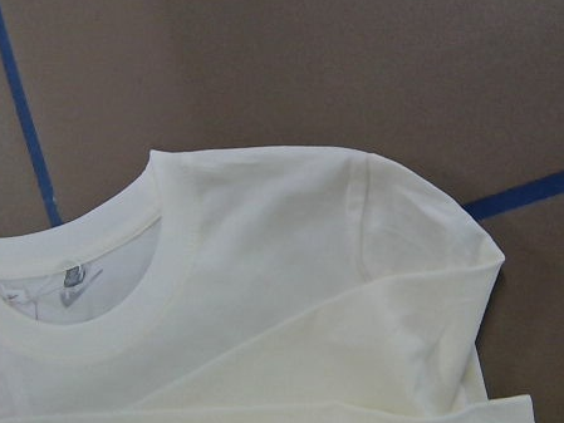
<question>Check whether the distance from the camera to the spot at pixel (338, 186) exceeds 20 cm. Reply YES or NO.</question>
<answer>YES</answer>
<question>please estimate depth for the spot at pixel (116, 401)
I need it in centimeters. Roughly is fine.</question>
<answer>37 cm</answer>
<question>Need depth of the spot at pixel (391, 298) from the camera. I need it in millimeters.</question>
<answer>298 mm</answer>
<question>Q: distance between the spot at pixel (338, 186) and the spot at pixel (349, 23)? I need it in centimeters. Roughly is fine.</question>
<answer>9 cm</answer>
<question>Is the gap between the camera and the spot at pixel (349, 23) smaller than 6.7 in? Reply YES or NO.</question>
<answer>NO</answer>
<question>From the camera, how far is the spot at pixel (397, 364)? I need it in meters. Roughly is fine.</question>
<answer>0.30 m</answer>
